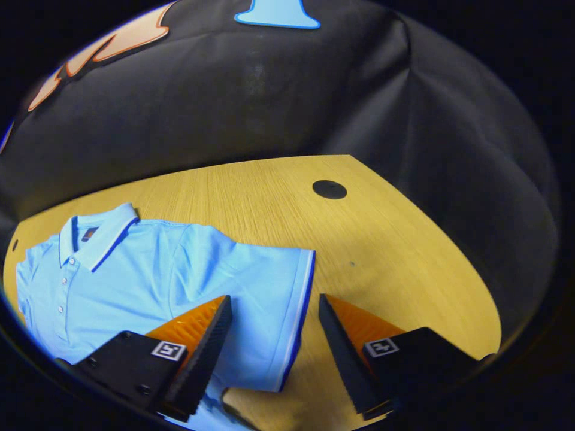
How far into the scene is point (315, 273), counting from the camera, in meters? Tell me briefly.
Point (315, 273) is at a depth of 0.171 m.
How far into the scene is point (159, 146), counting from the camera, in meters? Tell me briefly.
Point (159, 146) is at a depth of 0.267 m.
How far into the scene is point (229, 287), counting from the camera, in meters? Tell me briefly.
Point (229, 287) is at a depth of 0.149 m.
